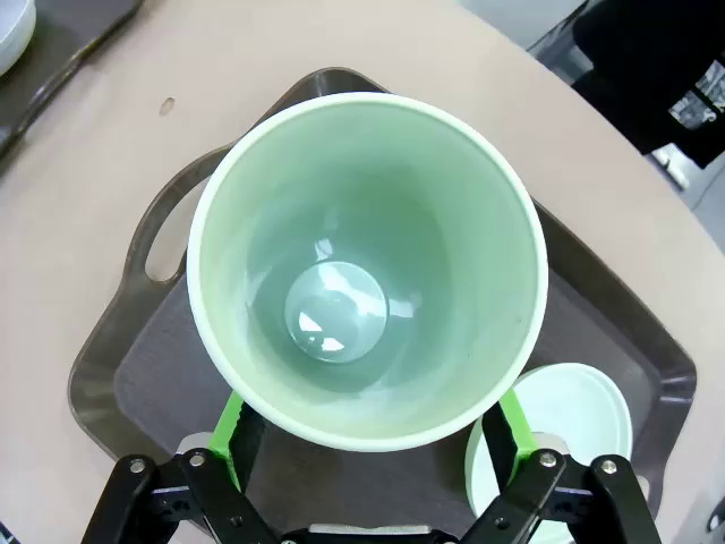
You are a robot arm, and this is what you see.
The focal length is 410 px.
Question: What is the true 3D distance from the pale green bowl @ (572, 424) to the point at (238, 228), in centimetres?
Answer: 22.9 cm

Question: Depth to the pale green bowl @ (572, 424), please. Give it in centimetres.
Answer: 22.8 cm

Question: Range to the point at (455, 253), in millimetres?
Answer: 130 mm

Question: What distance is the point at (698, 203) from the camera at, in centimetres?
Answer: 139.0 cm

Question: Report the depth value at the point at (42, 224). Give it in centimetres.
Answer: 23.5 cm

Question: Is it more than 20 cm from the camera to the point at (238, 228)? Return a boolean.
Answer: False

